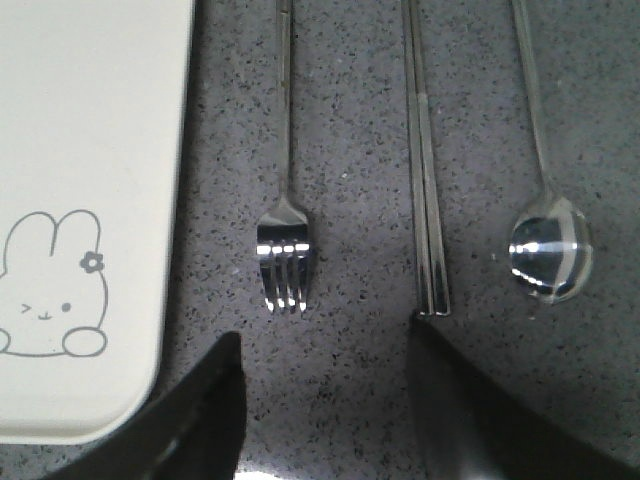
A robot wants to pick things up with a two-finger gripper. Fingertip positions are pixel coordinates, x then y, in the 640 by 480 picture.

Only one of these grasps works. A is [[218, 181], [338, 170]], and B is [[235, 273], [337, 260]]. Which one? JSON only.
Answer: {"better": "B", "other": "misses"}

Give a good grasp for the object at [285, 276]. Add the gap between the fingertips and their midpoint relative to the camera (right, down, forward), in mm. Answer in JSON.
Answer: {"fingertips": [[235, 258], [333, 245]], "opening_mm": 47, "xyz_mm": [-15, 11, 234]}

